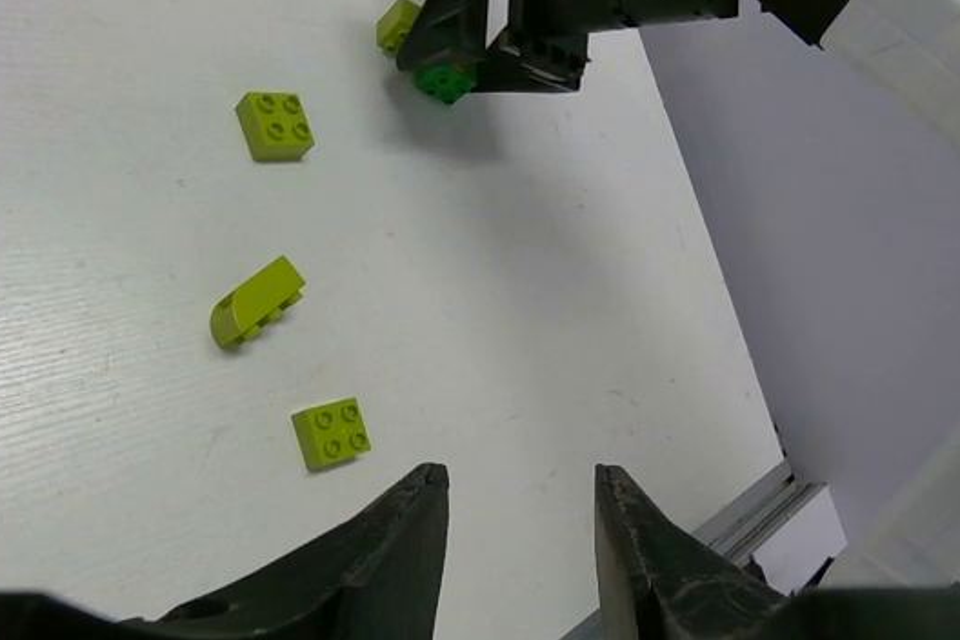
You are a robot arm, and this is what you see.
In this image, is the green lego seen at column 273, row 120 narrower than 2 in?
Yep
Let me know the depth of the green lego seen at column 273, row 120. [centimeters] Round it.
Around 40 cm.
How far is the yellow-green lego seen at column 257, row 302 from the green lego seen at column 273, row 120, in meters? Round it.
Straight line: 0.11 m.
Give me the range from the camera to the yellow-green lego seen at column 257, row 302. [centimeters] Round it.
36 cm, roughly.
